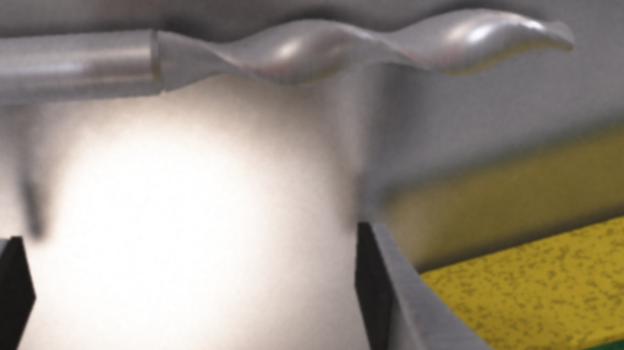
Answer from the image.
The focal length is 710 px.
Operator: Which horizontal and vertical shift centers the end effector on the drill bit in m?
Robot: Slide 0.003 m left and 0.036 m up.
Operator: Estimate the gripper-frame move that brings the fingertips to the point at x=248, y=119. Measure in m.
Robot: Approximately 0.010 m right, 0.023 m up and 0.010 m forward.
